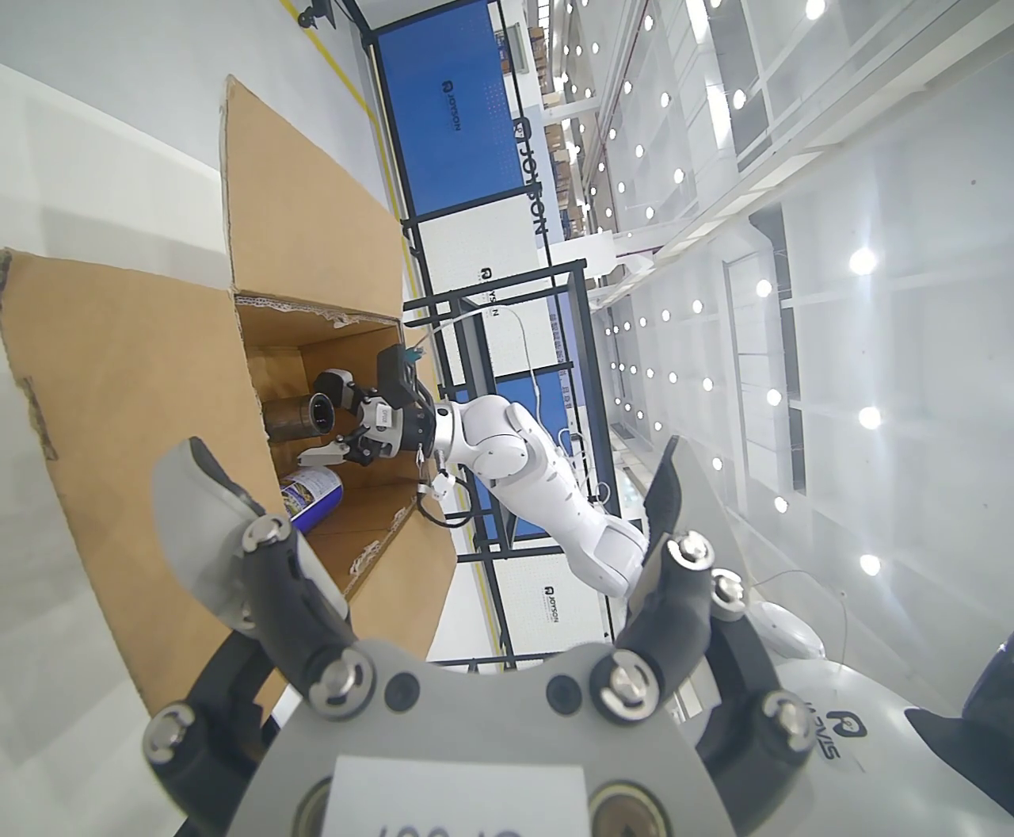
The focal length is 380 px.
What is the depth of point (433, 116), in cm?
291.4
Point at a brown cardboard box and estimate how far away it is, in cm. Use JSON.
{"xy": [124, 364], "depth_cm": 14.3}
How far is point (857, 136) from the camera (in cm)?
297.8
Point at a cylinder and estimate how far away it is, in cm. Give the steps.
Location: (304, 417)
Endpoints: (295, 397), (302, 438)
Size in pixels = sqrt((302 - 295)^2 + (438 - 397)^2) = 42 px
True size ≈ 4.8 cm
Distance from the camera = focal length * true size / size in pixels = 380 * 4.8 / 42 = 43.4 cm
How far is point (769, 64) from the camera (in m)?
3.220
